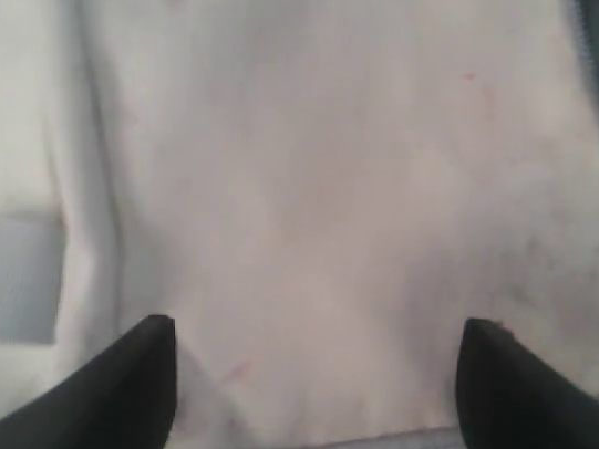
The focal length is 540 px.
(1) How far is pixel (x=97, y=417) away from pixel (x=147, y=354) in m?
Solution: The Euclidean distance from pixel (x=97, y=417) to pixel (x=147, y=354) measures 0.019m.
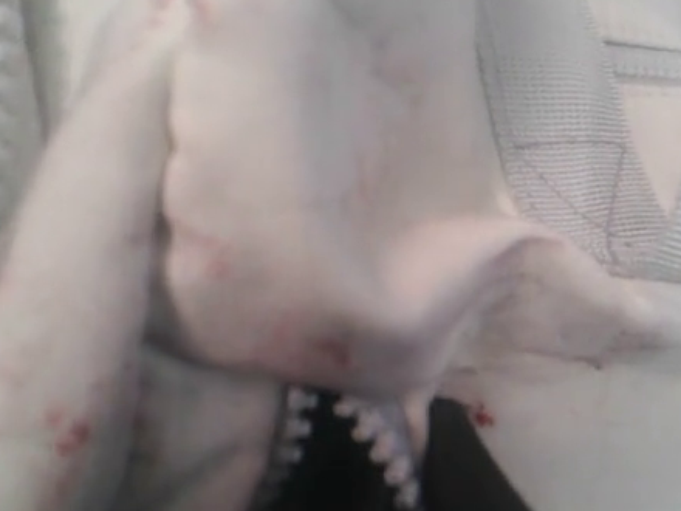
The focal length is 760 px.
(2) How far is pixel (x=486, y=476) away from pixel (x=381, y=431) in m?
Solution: The Euclidean distance from pixel (x=486, y=476) to pixel (x=381, y=431) measures 0.014m.
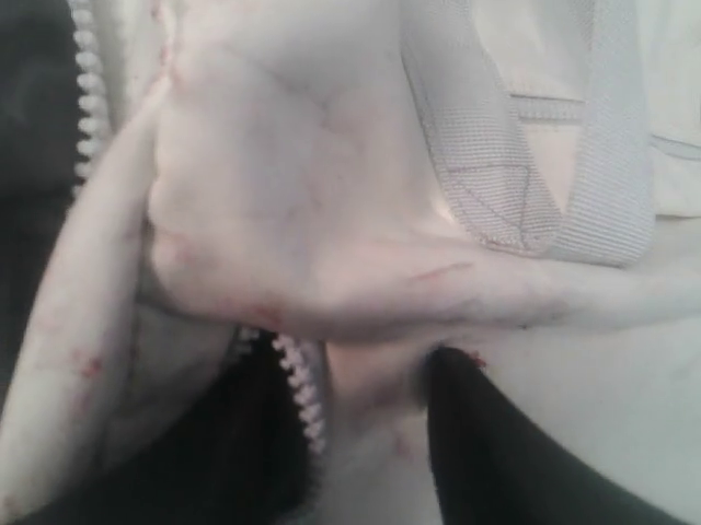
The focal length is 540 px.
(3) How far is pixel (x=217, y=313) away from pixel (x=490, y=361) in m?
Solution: The Euclidean distance from pixel (x=217, y=313) to pixel (x=490, y=361) measures 0.066m.
